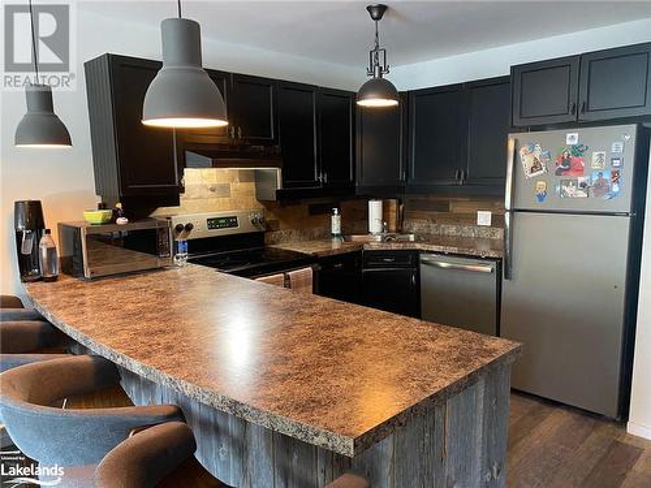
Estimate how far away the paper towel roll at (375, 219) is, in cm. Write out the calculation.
Edges: (375, 199), (375, 234)
Actual span: about 31.6 cm
Apparent span = 234 - 199 = 35 px
Focal length: about 480 px
Distance from the camera = focal length * actual span / apparent span = 480 * 31.6 / 35 = 433.4 cm
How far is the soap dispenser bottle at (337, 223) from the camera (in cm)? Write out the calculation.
Edges: (336, 207), (336, 236)
Actual span: about 25.6 cm
Apparent span = 236 - 207 = 29 px
Distance from the camera = focal length * actual span / apparent span = 480 * 25.6 / 29 = 423.7 cm
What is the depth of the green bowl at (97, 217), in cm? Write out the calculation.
Edges: (83, 217), (112, 215)
Actual span: about 15.7 cm
Apparent span = sqrt((112 - 83)^2 + (217 - 215)^2) = 29 px
Distance from the camera = focal length * actual span / apparent span = 480 * 15.7 / 29 = 259.9 cm
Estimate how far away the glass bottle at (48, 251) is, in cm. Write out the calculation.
Edges: (47, 228), (49, 280)
Actual span: about 26.8 cm
Apparent span = sqrt((49 - 47)^2 + (280 - 228)^2) = 52 px
Distance from the camera = focal length * actual span / apparent span = 480 * 26.8 / 52 = 247.4 cm
